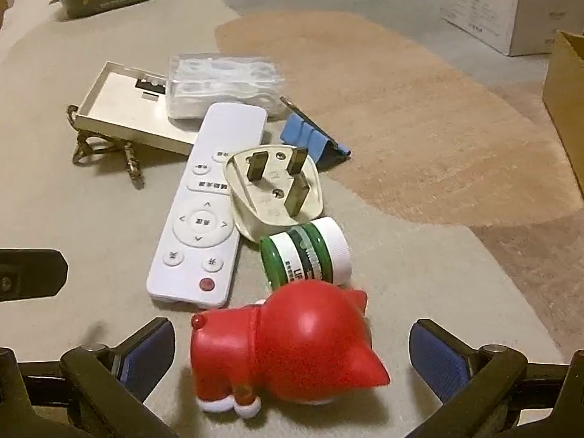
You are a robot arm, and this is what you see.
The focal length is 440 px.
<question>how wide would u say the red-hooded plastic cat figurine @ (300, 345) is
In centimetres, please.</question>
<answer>Somewhere near 3.7 cm.</answer>
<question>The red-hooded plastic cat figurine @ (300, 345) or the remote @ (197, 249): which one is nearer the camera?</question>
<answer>The red-hooded plastic cat figurine sits closer.</answer>
